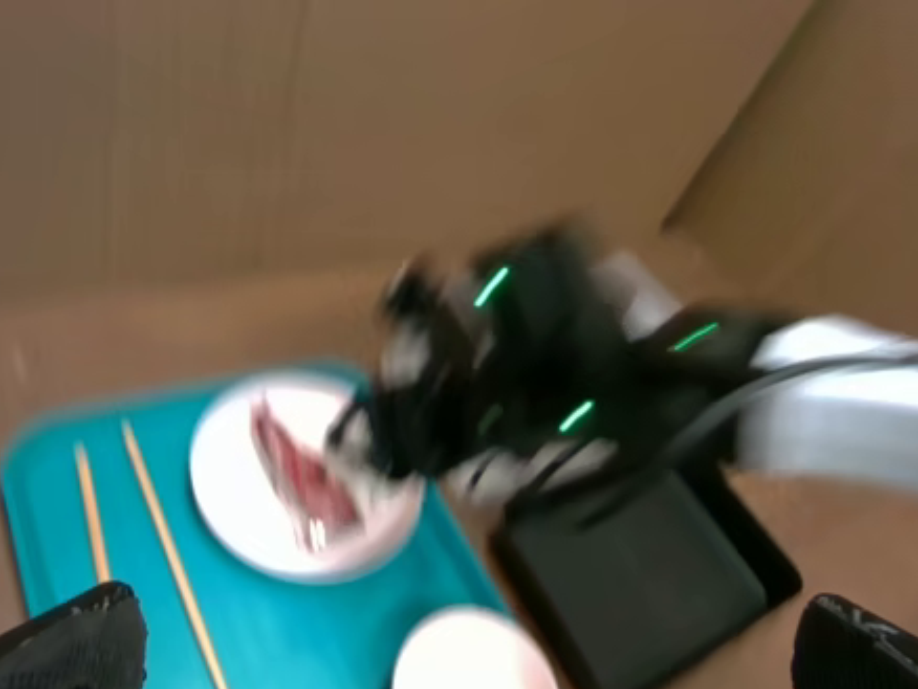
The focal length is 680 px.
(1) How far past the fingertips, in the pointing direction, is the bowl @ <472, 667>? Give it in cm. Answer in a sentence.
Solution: The remaining forward travel before the fingers are even with the bowl @ <472, 667> is 27.8 centimeters.
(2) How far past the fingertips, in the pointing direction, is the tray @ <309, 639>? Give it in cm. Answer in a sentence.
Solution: The remaining forward travel before the fingers are even with the tray @ <309, 639> is 28.1 centimeters.
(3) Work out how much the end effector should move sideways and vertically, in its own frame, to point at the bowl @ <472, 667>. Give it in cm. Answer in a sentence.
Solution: In the tool frame, pointing the fingers straight at the bowl @ <472, 667> calls for a shift of 0.1 centimeters right and 33.2 centimeters down.
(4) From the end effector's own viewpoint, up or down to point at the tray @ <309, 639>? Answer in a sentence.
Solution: Per the wrist feed, pointing the jaws at the tray @ <309, 639> needs a move down.
